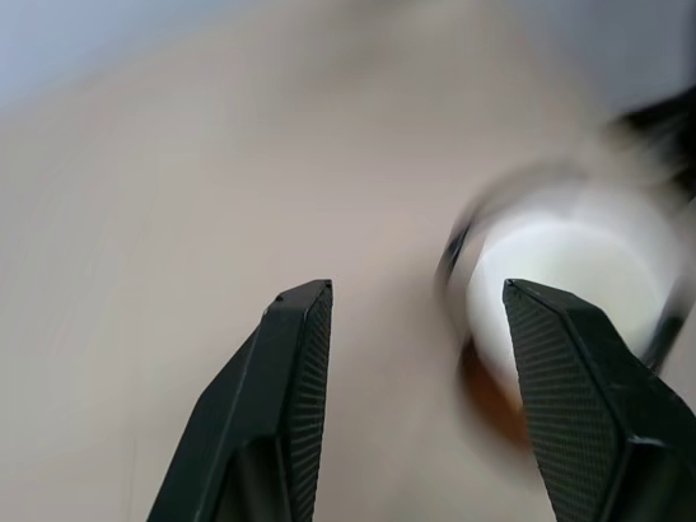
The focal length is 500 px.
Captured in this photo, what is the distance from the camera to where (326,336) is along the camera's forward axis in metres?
0.096

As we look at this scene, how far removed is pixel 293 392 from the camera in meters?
0.065

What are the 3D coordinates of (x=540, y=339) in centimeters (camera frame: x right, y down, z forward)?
(3.2, 1.3, 8.4)

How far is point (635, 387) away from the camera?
0.063m

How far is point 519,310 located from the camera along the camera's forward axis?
9.4cm

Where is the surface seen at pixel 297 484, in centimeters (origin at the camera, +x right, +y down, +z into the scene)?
(-0.7, 3.0, 6.7)

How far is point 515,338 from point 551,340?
18mm

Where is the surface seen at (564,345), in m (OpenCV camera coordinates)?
(0.032, 0.013, 0.073)

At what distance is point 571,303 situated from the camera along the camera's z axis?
0.081m

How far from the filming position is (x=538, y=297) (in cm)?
8.7

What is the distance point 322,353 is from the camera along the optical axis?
0.088 metres

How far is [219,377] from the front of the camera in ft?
0.227

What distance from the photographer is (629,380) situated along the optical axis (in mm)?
64
